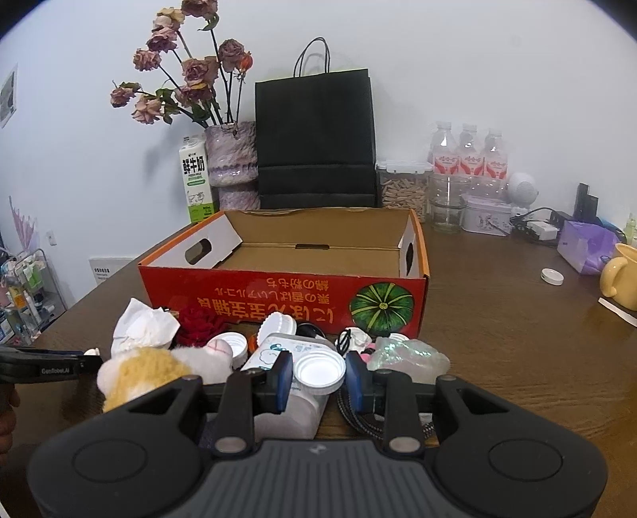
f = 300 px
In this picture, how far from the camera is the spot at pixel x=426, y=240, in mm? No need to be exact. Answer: Approx. 513 millimetres.
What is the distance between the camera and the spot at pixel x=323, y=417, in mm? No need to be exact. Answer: Approx. 211 millimetres.
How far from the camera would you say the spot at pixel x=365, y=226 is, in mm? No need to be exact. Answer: Approx. 464 millimetres.
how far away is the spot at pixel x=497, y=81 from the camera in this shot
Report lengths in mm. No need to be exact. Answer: Approx. 470 millimetres.
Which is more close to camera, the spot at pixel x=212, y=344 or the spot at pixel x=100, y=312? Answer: The spot at pixel x=212, y=344.
